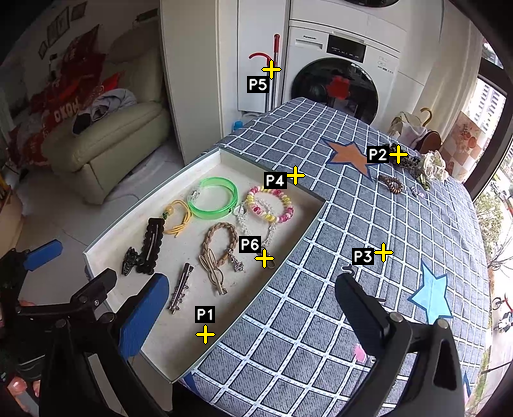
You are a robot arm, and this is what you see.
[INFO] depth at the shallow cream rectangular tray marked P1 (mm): 186
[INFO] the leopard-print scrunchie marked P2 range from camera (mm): 367
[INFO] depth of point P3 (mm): 249
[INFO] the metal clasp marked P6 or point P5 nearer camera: metal clasp marked P6
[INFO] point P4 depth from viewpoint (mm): 341
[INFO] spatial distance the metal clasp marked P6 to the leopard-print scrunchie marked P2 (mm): 420
